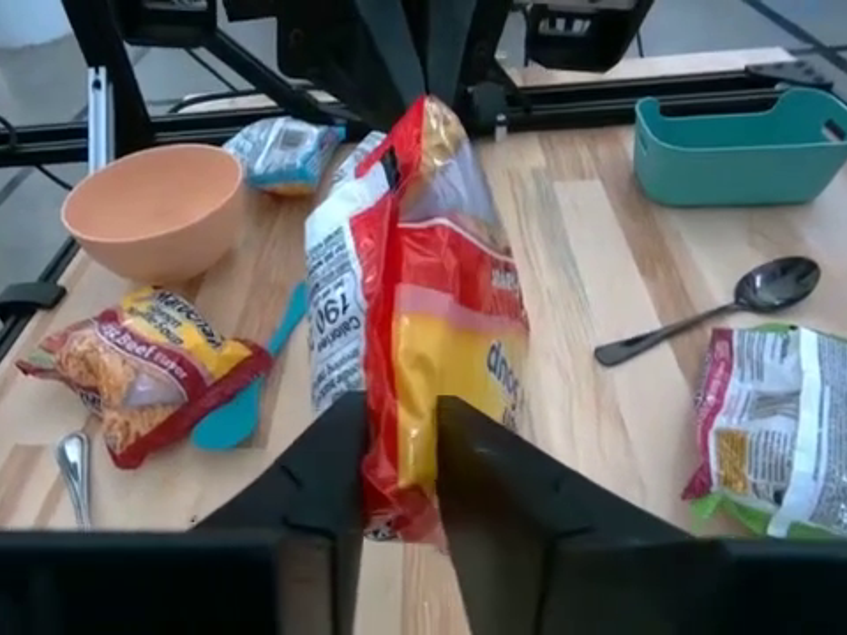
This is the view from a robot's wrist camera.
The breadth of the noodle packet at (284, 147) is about 10.3 centimeters.
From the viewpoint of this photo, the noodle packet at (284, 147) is 55.9 centimeters away.
